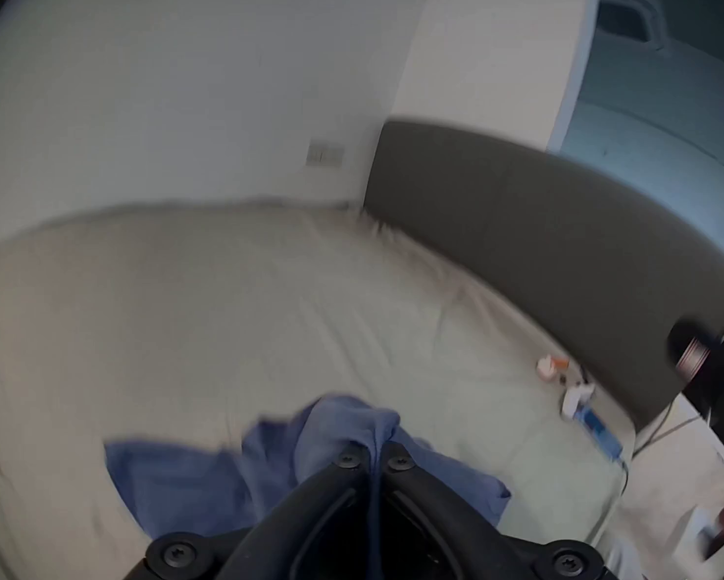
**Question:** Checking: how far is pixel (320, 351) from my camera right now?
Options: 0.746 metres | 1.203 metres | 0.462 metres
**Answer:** 0.462 metres

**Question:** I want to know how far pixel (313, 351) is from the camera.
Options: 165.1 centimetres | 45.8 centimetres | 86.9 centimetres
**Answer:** 45.8 centimetres

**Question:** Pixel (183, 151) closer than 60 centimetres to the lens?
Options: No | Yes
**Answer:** No

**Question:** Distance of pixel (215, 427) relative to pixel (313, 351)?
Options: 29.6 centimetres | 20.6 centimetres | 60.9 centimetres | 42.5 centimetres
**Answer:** 20.6 centimetres

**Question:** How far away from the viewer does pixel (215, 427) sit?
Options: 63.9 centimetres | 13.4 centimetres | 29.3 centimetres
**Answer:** 29.3 centimetres

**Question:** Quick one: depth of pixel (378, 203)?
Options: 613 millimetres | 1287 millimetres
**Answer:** 1287 millimetres

